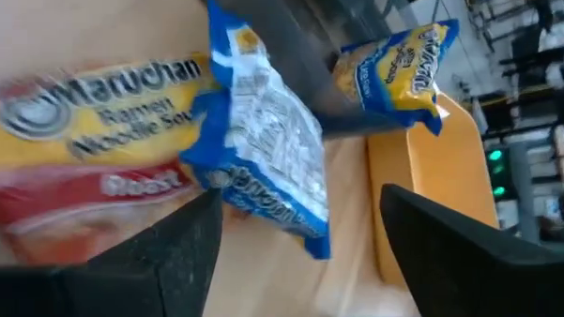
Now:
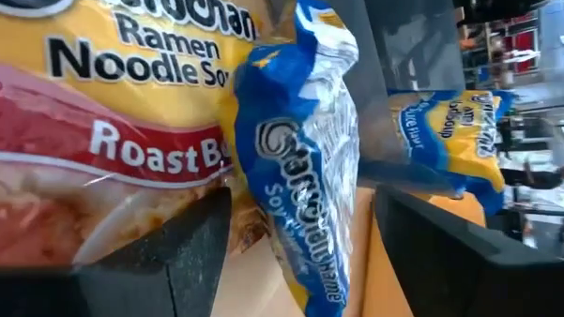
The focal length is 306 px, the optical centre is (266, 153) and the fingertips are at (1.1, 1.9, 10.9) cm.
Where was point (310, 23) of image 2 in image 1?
[227, 58]
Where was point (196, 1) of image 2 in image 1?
[148, 75]
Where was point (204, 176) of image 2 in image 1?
[186, 186]
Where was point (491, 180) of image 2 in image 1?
[429, 109]
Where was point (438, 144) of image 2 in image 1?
[383, 91]
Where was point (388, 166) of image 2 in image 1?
[347, 120]
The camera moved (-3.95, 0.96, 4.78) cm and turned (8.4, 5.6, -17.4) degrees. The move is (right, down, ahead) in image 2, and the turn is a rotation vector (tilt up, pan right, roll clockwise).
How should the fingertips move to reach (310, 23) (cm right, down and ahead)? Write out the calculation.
Same point in image 1: (227, 58)
Lens distortion: small
Without the rotation = (227, 58) rotated by (-8.4, -5.6, 17.4) degrees = (222, 92)
Disparity in x = 222 - 310 = -88 px
Pixels from centre = 222 - 266 = -44 px
Depth = (focal length × move right - pixels from centre × move ahead) / disparity = (306 × (-3.95) - (-44) × 4.78) / (-88) = (-1208.7 - (-210.32)) / (-88) = -998.38 / (-88) = 11.3 cm
Right of the camera = (x - centre x) × depth / focal length = (310 - 266) × 11.3 / 306 = 1.6 cm
Down from the camera = (y - centre y) × depth / focal length = (23 - 153) × 11.3 / 306 = -4.8 cm
From the fingertips = (right, down, depth) - fingertips = (1.6, -4.8, 11.3) - (1.1, 1.9, 10.9) = (0.5, -6.7, 0.4) cm
Would the fingertips close on that exact spot? no
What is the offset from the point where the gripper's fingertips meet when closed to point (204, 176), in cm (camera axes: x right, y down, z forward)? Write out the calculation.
Same point in image 1: (186, 186)
Lens distortion: small
Without the rotation = (186, 186) rotated by (-8.4, -5.6, 17.4) degrees = (138, 202)
Disparity in x = 138 - 204 = -66 px
Pixels from centre = 138 - 266 = -128 px
Depth = (focal length × move right - pixels from centre × move ahead) / disparity = (306 × (-3.95) - (-128) × 4.78) / (-66) = (-1208.7 - (-611.84)) / (-66) = -596.86 / (-66) = 9.0 cm
Right of the camera = (x - centre x) × depth / focal length = (204 - 266) × 9.0 / 306 = -1.8 cm
Down from the camera = (y - centre y) × depth / focal length = (176 - 153) × 9.0 / 306 = 0.7 cm
From the fingertips = (right, down, depth) - fingertips = (-1.8, 0.7, 9.0) - (1.1, 1.9, 10.9) = (-2.9, -1.2, -1.9) cm
Would the fingertips close on that exact spot? maybe
